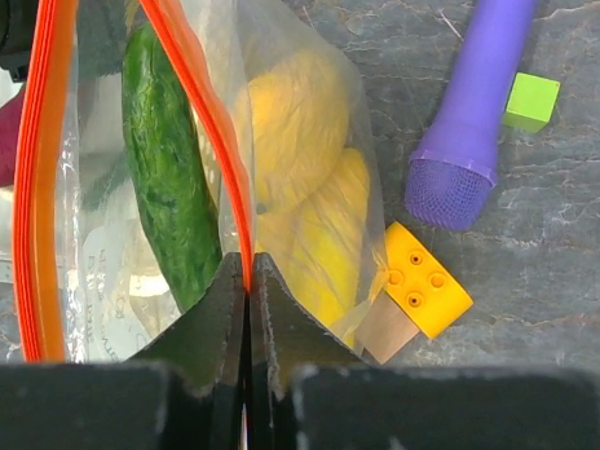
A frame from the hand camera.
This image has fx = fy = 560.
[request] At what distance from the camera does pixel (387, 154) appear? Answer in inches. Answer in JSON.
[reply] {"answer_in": 14.1}
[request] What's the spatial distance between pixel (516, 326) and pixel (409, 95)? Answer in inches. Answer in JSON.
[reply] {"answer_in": 6.1}
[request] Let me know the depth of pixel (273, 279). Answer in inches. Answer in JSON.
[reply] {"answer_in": 4.8}
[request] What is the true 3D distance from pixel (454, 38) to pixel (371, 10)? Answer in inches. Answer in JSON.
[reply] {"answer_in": 2.2}
